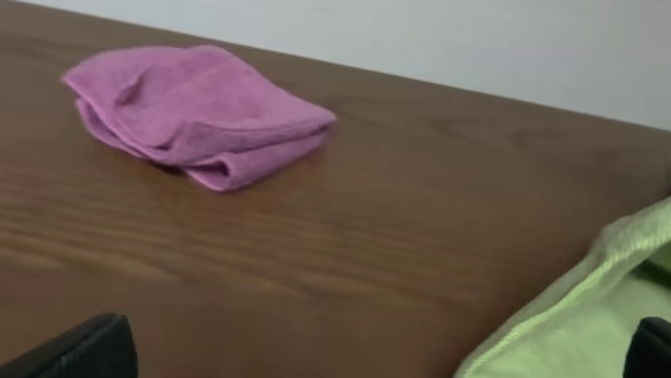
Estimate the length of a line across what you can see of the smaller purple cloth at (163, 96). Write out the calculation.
Actual span ≈ 18.3 cm
Edge pixels: (82, 62), (304, 155)
Span in pixels = √((304 - 82)² + (155 - 62)²) = 241 px
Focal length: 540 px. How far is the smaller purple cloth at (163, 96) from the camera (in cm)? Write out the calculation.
Depth = focal length · actual span / span in pixels = 540 · 18.3 / 241 = 41.0 cm
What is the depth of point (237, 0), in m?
0.606
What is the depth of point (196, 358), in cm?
27.2
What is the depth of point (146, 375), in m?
0.258
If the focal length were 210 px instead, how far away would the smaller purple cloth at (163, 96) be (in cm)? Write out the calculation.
Depth = focal length · actual span / span in pixels = 210 · 18.3 / 241 = 15.9 cm
